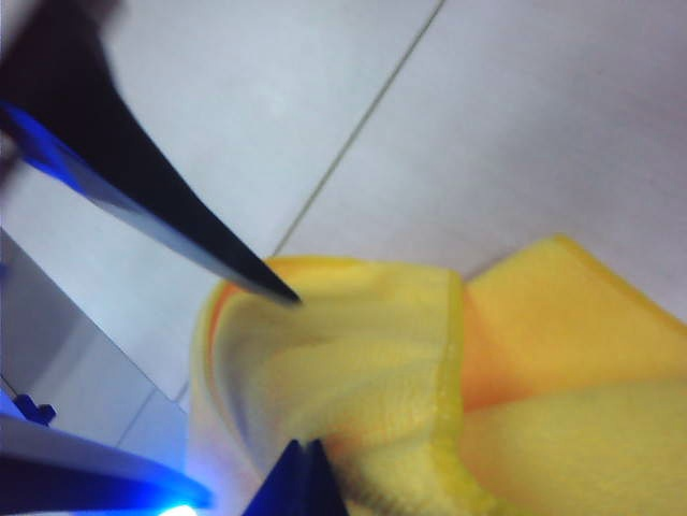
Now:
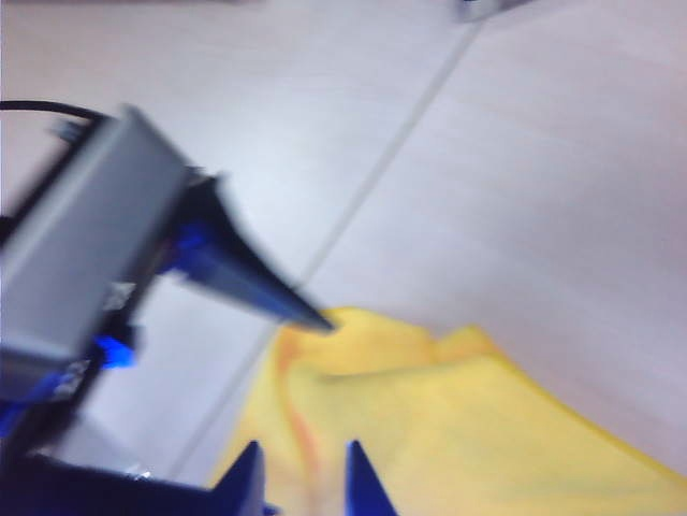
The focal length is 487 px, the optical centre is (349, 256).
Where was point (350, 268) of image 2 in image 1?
[401, 144]
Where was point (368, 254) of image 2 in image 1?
[427, 125]
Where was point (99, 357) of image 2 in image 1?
moved
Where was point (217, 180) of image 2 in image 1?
moved
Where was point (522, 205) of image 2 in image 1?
[657, 54]
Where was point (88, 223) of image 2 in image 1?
out of view
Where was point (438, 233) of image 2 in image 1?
[529, 96]
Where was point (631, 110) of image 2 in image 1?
out of view
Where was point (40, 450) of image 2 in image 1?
moved
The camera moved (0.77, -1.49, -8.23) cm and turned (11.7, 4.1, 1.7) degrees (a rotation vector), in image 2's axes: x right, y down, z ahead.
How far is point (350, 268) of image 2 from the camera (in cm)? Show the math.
Same point in image 1: (401, 144)
Lens distortion: small
Without the rotation = (401, 144) rotated by (-11.7, -4.1, -1.7) degrees = (363, 245)
Disparity in y = 245 - 268 = -23 px
Pixels from centre = 245 - 256 = -11 px
Depth = (focal length * move down - pixels from centre * move ahead) / disparity = (487 * (-1.49) - (-11) * (-8.23)) / (-23) = (-725.63 - 90.53) / (-23) = -816.16 / (-23) = 35.5 cm
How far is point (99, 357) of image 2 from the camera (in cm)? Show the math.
Same point in image 1: it moved, so can't triangulate
Depth ≈ 18.2 cm
